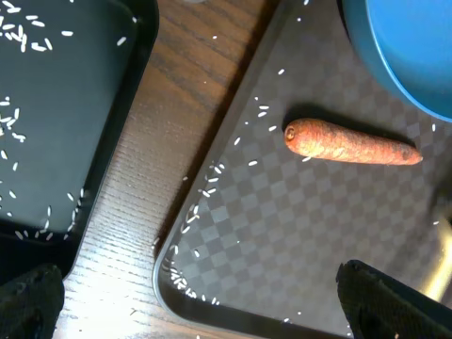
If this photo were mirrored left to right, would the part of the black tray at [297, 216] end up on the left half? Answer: yes
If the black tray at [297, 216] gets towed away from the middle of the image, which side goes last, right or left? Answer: left
